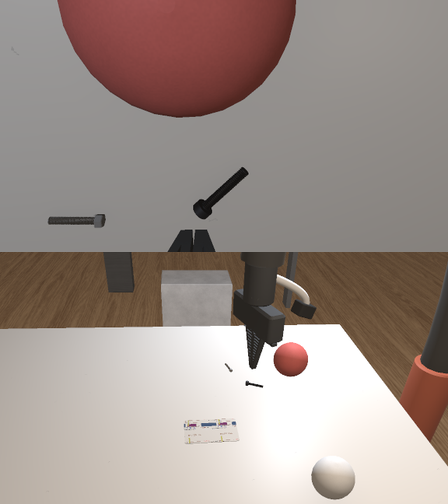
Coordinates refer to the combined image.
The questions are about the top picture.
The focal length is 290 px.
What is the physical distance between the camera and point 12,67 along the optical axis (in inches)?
4.94

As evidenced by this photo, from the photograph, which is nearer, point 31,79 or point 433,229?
point 31,79

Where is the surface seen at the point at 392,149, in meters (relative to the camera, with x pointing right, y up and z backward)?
(0.084, -0.012, -0.146)

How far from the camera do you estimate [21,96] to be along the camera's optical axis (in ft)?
0.427

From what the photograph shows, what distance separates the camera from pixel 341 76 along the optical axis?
0.132 m

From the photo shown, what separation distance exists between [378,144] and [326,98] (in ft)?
0.124

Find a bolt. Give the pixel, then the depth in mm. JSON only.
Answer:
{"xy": [207, 204], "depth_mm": 146}

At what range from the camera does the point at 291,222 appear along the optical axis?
16.1 cm

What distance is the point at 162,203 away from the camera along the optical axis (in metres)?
0.153

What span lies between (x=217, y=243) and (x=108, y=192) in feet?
0.216

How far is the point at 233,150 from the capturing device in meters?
0.143

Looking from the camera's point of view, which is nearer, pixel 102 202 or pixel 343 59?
pixel 343 59

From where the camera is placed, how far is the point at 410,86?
13.5 centimetres

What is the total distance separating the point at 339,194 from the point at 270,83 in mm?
73

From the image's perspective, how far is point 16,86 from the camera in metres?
0.129

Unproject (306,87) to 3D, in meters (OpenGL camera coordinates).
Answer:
(0.038, 0.017, -0.133)

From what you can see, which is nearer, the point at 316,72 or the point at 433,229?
the point at 316,72

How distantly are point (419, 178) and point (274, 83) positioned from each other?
95 millimetres

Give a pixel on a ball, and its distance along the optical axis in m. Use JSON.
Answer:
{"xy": [179, 49], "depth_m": 0.061}
